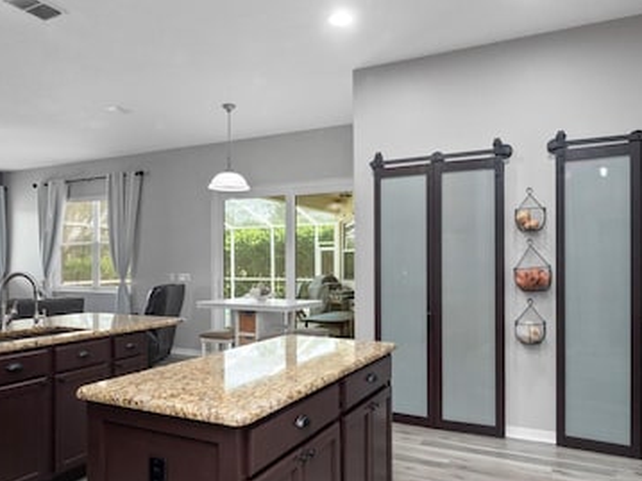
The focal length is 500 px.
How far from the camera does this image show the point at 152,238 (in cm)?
743

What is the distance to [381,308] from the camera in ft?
13.6

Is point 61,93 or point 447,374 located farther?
point 61,93

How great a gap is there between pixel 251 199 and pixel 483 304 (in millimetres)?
3883

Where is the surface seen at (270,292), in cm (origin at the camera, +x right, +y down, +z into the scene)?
(-69, 72, 673)

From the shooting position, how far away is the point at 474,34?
3701mm

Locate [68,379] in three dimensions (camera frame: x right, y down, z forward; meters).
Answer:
(-1.47, 0.82, 2.84)

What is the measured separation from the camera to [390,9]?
3.33m

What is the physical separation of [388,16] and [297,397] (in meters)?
2.77

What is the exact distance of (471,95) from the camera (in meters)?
3.92

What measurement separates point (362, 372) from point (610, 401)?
7.17ft

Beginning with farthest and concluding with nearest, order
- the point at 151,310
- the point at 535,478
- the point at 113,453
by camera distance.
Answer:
1. the point at 151,310
2. the point at 535,478
3. the point at 113,453

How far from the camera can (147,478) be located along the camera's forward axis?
4.90 ft

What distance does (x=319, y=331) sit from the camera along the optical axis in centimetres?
563

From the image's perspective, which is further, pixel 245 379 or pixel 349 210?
pixel 349 210

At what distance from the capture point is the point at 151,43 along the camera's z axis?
3.78 m

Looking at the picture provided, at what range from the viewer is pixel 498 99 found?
3828mm

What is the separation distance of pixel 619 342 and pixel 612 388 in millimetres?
318

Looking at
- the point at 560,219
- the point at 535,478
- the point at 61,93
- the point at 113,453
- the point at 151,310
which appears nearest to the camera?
the point at 113,453

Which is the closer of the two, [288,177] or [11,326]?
[11,326]

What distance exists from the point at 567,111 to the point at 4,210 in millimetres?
8962

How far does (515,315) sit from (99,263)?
663 centimetres

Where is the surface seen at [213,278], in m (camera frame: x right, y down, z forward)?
(-1.50, 0.54, 6.90)
